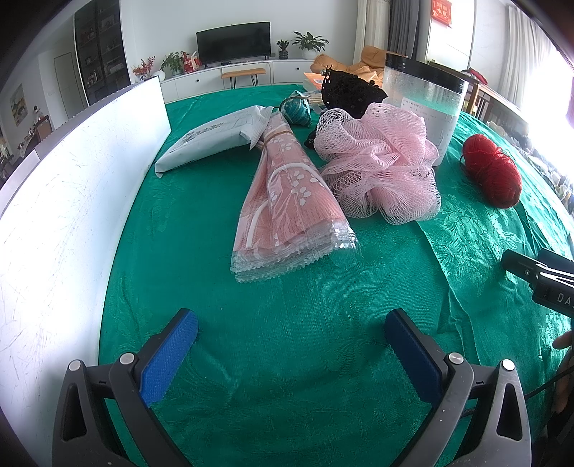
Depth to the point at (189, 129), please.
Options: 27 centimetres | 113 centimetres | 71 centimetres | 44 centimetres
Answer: 27 centimetres
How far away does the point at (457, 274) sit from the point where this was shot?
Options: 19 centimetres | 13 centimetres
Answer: 13 centimetres
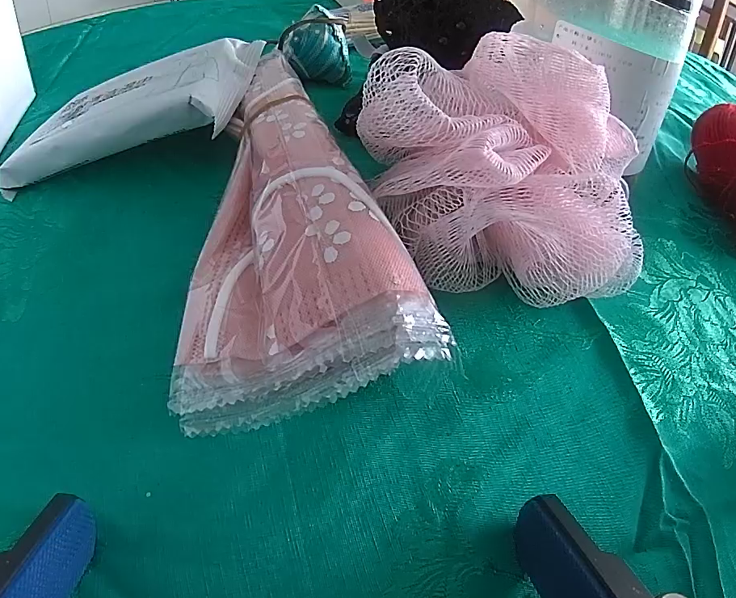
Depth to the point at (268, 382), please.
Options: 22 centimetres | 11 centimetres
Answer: 11 centimetres
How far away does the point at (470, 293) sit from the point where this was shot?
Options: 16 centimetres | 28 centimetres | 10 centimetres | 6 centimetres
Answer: 16 centimetres
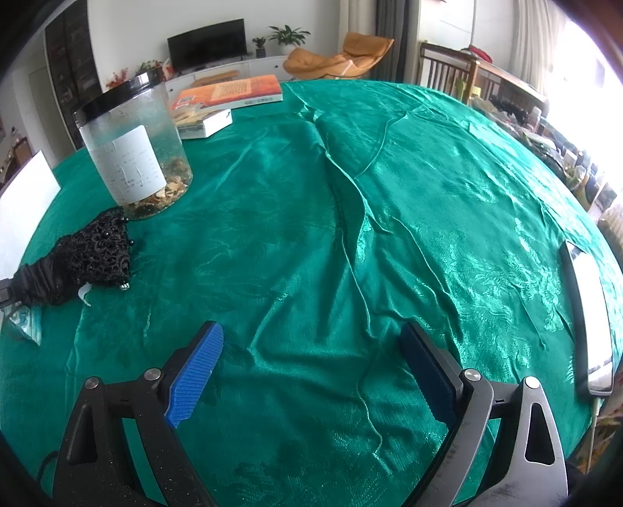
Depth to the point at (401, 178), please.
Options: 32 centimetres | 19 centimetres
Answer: 19 centimetres
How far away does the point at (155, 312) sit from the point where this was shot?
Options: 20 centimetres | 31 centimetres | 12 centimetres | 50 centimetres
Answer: 12 centimetres
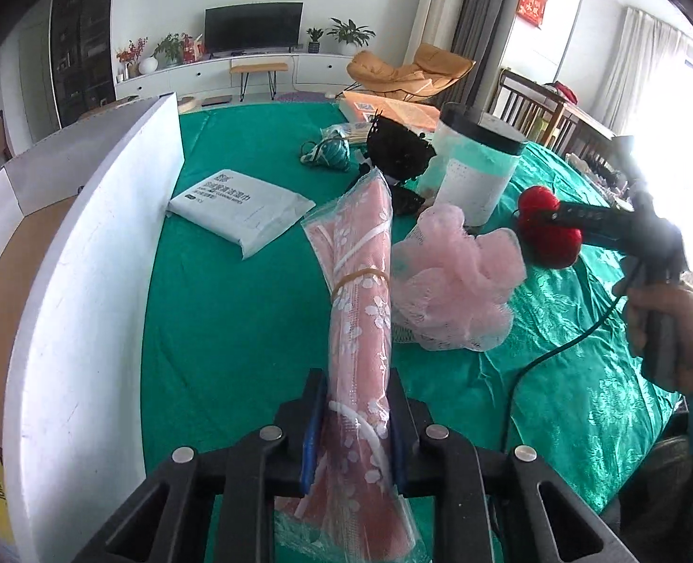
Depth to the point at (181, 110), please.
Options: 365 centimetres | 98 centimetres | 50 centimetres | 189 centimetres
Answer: 189 centimetres
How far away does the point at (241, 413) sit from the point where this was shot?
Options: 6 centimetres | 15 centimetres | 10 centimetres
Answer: 15 centimetres
